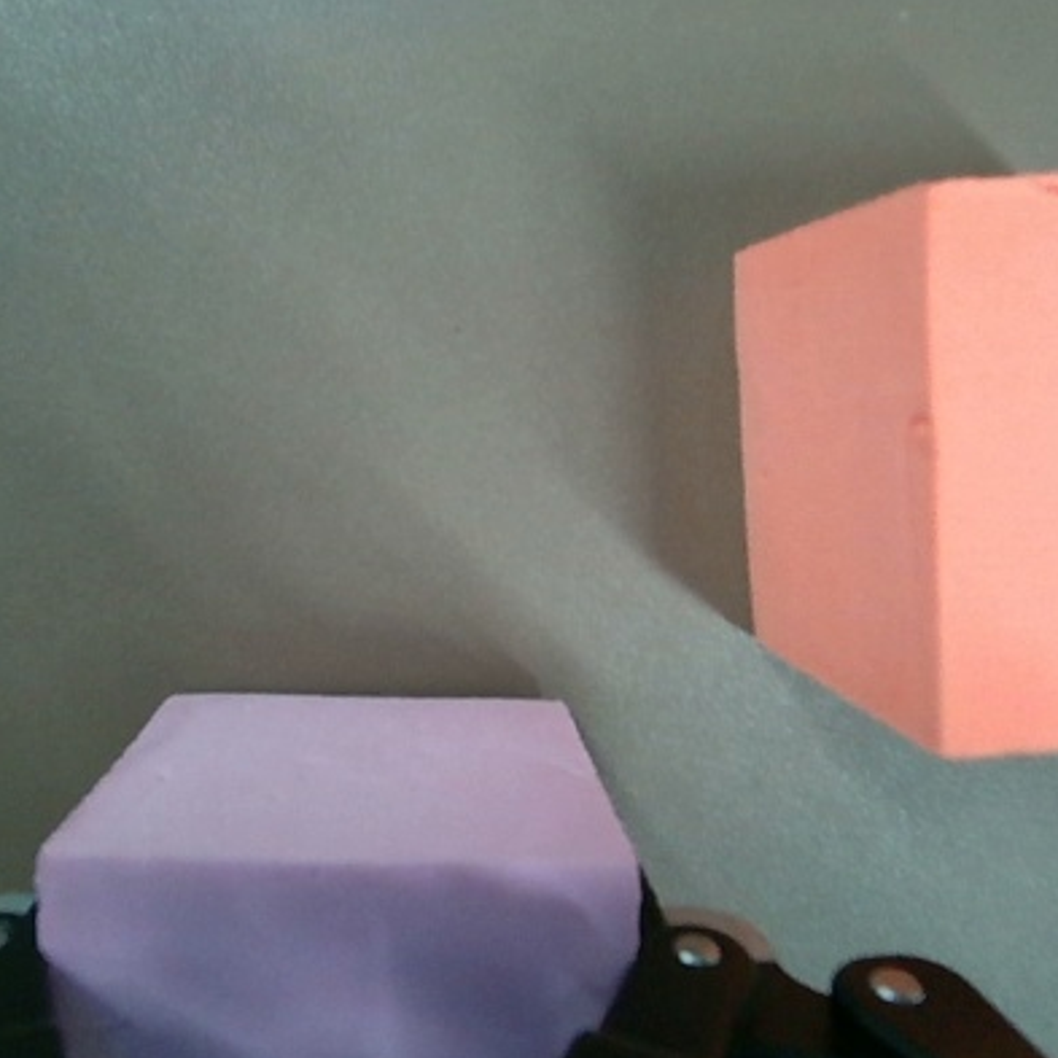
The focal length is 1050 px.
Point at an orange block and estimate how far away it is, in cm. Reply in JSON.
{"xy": [1010, 380], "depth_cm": 10.6}
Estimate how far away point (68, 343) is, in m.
0.161
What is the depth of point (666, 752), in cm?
17.1
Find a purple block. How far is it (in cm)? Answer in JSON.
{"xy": [319, 905], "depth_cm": 10.4}
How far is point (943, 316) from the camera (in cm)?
10.6
